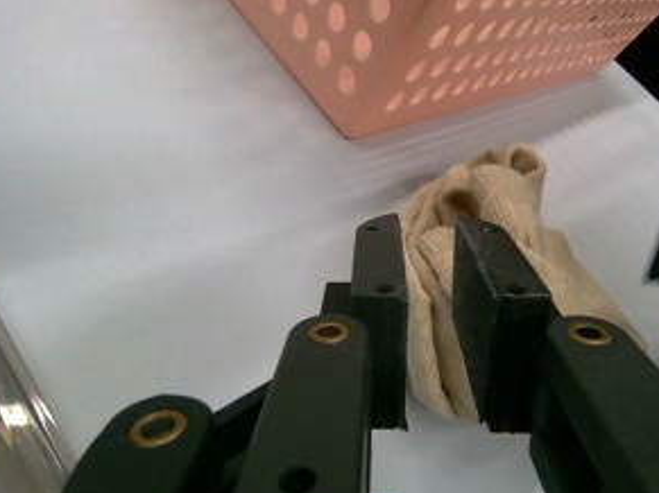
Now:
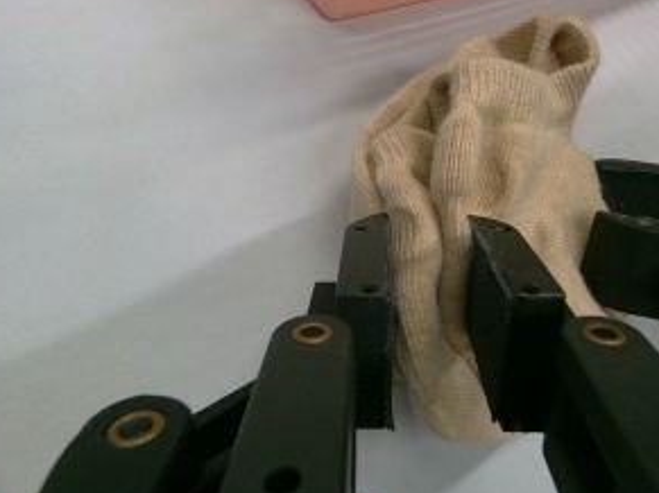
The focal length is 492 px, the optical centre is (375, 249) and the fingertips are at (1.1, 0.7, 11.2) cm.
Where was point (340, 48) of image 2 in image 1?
[357, 161]
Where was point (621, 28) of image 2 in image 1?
[586, 136]
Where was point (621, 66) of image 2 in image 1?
[588, 169]
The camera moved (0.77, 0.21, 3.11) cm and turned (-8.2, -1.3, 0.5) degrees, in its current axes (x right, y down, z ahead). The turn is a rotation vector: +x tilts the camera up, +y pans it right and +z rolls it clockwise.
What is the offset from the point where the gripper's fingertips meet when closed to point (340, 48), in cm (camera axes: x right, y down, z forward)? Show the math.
In image 1: (357, 161)
Lens distortion: small
Corrected for the turn = (357, 161) rotated by (8.2, 1.3, -0.5) degrees = (367, 86)
Shift in y = 86 − 48 = 38 px
Pixels from centre = 86 − 249 = -163 px
Depth = (focal length × move down − pixels from centre × move ahead) / shift = (492 × 0.21 − (-163) × 3.11) / 38 = (103.32 − (-506.93)) / 38 = 610.25 / 38 = 16.1 cm
Right of the camera = (x − centre x) × depth / focal length = (340 − 375) × 16.1 / 492 = -1.1 cm
Down from the camera = (y − centre y) × depth / focal length = (48 − 249) × 16.1 / 492 = -6.6 cm
Offset = (right, down, depth) − fingertips = (-1.1, -6.6, 16.1) − (1.1, 0.7, 11.2) = (-2.2, -7.3, 4.9) cm
Is that point where the fingertips would close? no
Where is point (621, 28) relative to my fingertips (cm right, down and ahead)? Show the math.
In image 1: (586, 136)
Lens distortion: small
Corrected for the turn = (586, 136) rotated by (8.2, 1.3, -0.5) degrees = (608, 55)
Shift in y = 55 − 28 = 27 px
Pixels from centre = 55 − 249 = -194 px
Depth = (focal length × move down − pixels from centre × move ahead) / shift = (492 × 0.21 − (-194) × 3.11) / 27 = (103.32 − (-603.34)) / 27 = 706.66 / 27 = 26.2 cm
Right of the camera ≈ 13.3 cm
Down from the camera ≈ -11.9 cm
Offset = (right, down, depth) − fingertips = (13.3, -11.9, 26.2) − (1.1, 0.7, 11.2) = (12.2, -12.6, 15.0) cm
Is that point where the fingertips would close? no
